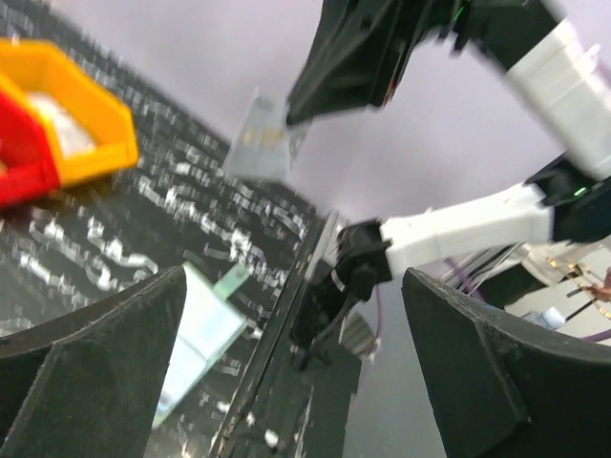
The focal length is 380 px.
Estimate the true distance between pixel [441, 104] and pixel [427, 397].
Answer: Estimated: 19.3 inches.
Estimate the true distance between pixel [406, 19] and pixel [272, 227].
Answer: Estimated: 16.6 inches.
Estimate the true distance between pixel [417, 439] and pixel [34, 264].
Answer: Estimated: 19.7 inches.
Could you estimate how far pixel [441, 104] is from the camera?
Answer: Roughly 25.9 inches from the viewpoint.
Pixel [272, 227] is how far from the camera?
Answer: Its depth is about 25.1 inches.
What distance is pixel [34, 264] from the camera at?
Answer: The depth is 14.0 inches.
